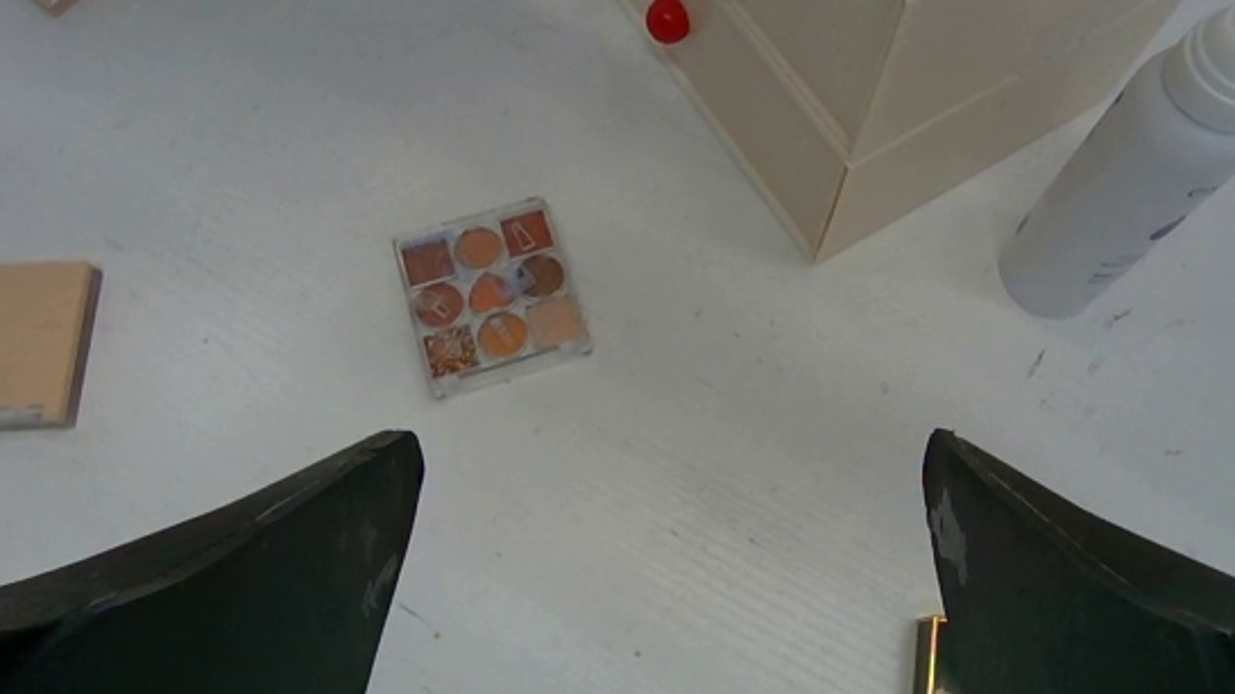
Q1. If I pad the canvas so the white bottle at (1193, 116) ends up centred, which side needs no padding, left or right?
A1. left

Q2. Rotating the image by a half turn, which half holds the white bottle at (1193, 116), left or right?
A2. left

